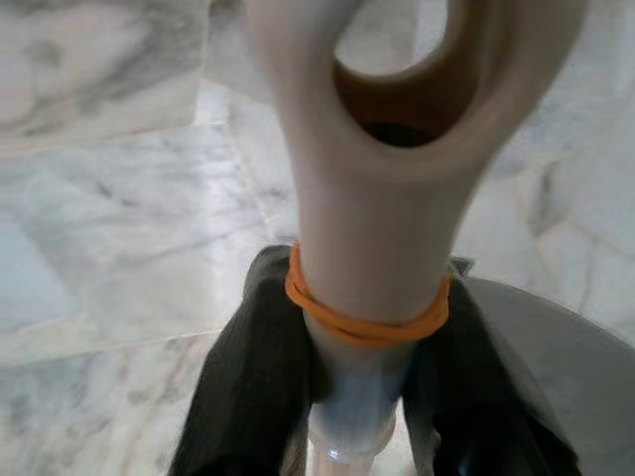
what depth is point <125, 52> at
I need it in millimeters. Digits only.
627
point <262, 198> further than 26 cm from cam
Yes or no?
yes
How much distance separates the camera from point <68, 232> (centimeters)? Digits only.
64.5
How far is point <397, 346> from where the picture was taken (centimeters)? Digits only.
6.2
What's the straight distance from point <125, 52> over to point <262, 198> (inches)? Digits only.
12.3
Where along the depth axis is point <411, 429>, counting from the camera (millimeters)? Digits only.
69
